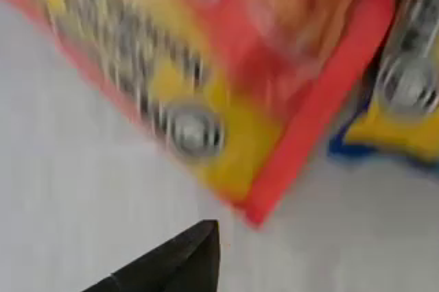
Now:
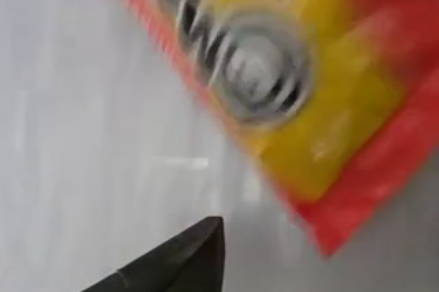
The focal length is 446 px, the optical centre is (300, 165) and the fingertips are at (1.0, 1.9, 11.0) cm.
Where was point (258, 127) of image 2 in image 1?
[199, 159]
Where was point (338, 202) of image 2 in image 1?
[257, 195]
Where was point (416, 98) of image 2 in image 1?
[290, 127]
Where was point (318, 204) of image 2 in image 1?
[246, 200]
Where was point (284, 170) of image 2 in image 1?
[221, 183]
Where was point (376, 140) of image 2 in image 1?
[272, 155]
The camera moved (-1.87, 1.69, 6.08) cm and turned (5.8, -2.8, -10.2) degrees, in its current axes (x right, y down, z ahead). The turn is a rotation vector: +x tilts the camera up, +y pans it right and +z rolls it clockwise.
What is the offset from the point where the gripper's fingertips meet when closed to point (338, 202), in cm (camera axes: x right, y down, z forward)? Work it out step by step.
Match in image 1: (257, 195)
Lens distortion: small
Without the rotation = (257, 195) rotated by (-5.8, 2.8, 10.2) degrees = (270, 234)
Shift in x = 270 - 338 = -68 px
Pixels from centre = 270 - 300 = -30 px
Depth = (focal length * move right - pixels from centre * move ahead) / shift = (446 * (-1.87) - (-30) * 6.08) / (-68) = (-834.02 - (-182.4)) / (-68) = -651.62 / (-68) = 9.6 cm
Right of the camera = (x - centre x) * depth / focal length = (338 - 300) * 9.6 / 446 = 0.8 cm
Down from the camera = (y - centre y) * depth / focal length = (202 - 165) * 9.6 / 446 = 0.8 cm
Offset = (right, down, depth) - fingertips = (0.8, 0.8, 9.6) - (1.0, 1.9, 11.0) = (-0.2, -1.1, -1.4) cm
Between the fingers? maybe
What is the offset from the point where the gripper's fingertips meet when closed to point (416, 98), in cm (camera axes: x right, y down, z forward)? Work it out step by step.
Match in image 1: (290, 127)
Lens distortion: small
Without the rotation = (290, 127) rotated by (-5.8, 2.8, 10.2) degrees = (315, 173)
Shift in x = 315 - 416 = -101 px
Pixels from centre = 315 - 300 = 15 px
Depth = (focal length * move right - pixels from centre * move ahead) / shift = (446 * (-1.87) - 15 * 6.08) / (-101) = (-834.02 - 91.2) / (-101) = -925.22 / (-101) = 9.2 cm
Right of the camera = (x - centre x) * depth / focal length = (416 - 300) * 9.2 / 446 = 2.4 cm
Down from the camera = (y - centre y) * depth / focal length = (98 - 165) * 9.2 / 446 = -1.4 cm
Offset = (right, down, depth) - fingertips = (2.4, -1.4, 9.2) - (1.0, 1.9, 11.0) = (1.4, -3.3, -1.8) cm
Between the fingers? no
